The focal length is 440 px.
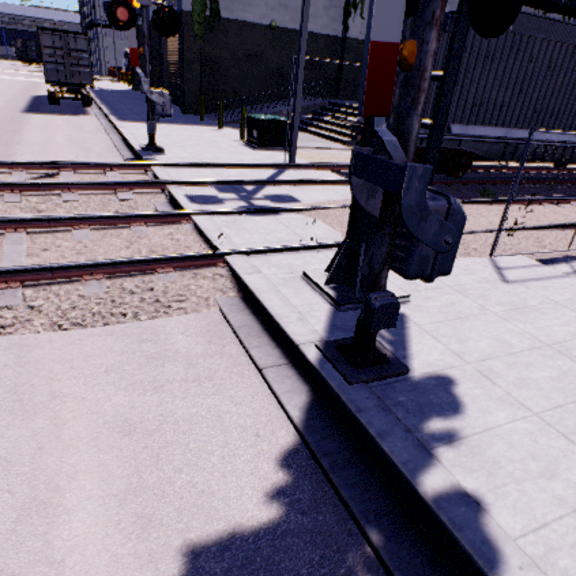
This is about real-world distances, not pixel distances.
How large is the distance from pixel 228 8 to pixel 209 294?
24.8m

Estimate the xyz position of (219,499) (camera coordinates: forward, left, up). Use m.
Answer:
(3.02, 0.49, -1.52)

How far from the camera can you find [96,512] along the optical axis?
2849 mm

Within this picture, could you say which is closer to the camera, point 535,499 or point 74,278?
point 535,499

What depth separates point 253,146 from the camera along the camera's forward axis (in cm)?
1680

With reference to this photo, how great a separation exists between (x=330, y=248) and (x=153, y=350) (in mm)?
3679

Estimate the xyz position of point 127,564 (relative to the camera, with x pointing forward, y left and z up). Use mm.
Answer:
(2548, 978, -1694)

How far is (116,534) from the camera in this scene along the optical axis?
107 inches

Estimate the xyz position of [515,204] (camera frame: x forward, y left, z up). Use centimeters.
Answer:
(1173, -608, 216)

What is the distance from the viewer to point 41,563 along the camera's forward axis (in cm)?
252

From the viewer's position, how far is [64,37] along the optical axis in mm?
22454

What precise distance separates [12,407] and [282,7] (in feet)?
93.1

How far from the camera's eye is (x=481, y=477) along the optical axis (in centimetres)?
307

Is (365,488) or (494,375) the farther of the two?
(494,375)

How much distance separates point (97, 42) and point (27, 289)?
8356 centimetres

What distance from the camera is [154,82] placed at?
111ft

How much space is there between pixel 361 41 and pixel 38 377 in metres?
30.4

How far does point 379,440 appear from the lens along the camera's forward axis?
3.30m

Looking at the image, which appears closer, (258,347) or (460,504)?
(460,504)

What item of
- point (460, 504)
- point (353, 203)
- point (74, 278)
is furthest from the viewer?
point (74, 278)

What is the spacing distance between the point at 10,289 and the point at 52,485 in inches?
121

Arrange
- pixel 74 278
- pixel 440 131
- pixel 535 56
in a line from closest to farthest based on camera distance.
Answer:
pixel 440 131
pixel 74 278
pixel 535 56

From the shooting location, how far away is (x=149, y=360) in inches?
177
